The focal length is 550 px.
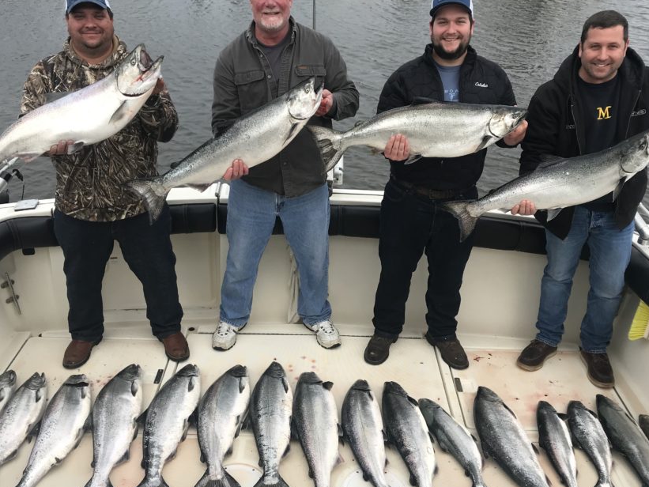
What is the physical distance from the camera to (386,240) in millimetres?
3621

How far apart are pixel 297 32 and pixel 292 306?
201 cm

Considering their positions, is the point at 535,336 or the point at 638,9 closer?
the point at 535,336

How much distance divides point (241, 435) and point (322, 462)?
57 cm

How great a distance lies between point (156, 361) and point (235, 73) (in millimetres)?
2036

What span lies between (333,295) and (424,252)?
85 cm

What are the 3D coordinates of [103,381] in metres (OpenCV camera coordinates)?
(-1.48, 0.92, 3.63)

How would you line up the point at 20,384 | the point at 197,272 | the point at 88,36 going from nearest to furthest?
the point at 88,36 < the point at 20,384 < the point at 197,272

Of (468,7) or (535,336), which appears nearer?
(468,7)

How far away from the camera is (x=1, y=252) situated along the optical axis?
3.60m

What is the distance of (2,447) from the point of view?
9.88 ft

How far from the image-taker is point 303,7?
2076cm

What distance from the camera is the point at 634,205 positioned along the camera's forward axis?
3286mm

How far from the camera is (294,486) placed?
2.97 m

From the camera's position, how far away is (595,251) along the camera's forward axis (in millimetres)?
3520

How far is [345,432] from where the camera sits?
3.21m

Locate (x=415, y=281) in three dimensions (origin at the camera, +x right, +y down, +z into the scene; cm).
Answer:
(70, 29, 420)

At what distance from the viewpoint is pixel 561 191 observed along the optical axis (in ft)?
10.4

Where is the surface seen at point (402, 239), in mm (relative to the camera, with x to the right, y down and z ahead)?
(505, -28, 3548)

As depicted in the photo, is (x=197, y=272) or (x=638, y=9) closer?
(x=197, y=272)

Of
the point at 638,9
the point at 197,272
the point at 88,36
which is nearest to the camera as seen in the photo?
the point at 88,36

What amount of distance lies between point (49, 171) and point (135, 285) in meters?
7.49

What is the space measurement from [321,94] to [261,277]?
1.77 metres
